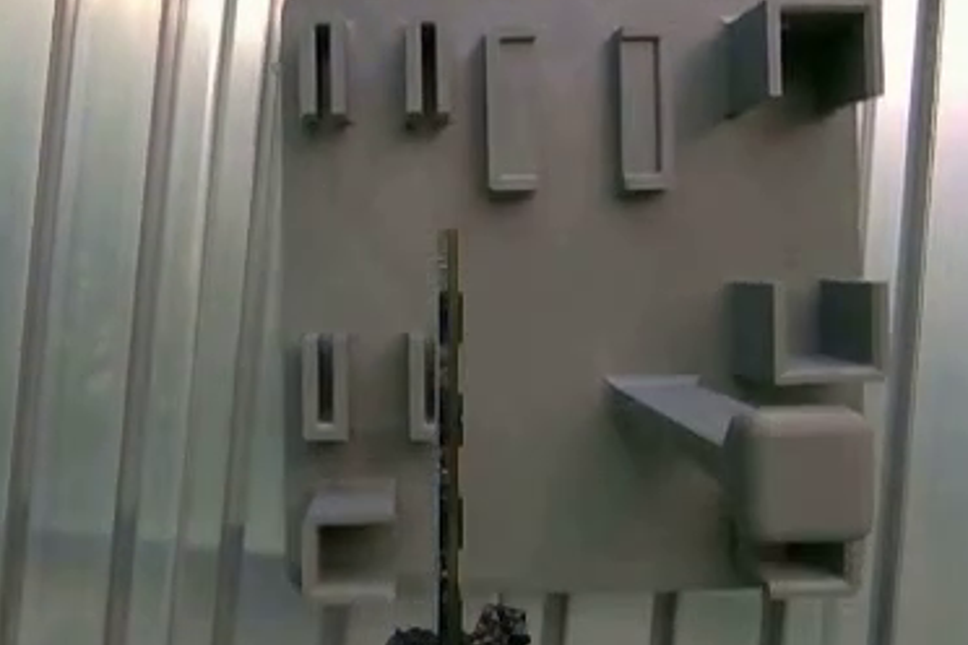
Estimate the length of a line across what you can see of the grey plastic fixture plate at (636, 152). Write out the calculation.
Actual size ≈ 20.1 cm
Edge pixels: (282, 295), (880, 289)
Size in the image = √((880 − 282)² + (295 − 289)²) = 598 px
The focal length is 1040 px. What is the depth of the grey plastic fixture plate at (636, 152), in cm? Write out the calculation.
Distance = focal length × actual size ÷ size in the image = 1040 × 20.1 ÷ 598 = 35.0 cm
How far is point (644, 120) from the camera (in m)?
0.362
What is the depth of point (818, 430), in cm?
23.0
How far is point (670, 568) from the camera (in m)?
0.368
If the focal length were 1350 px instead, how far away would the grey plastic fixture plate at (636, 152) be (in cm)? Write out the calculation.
Distance = focal length × actual size ÷ size in the image = 1350 × 20.1 ÷ 598 = 45.4 cm
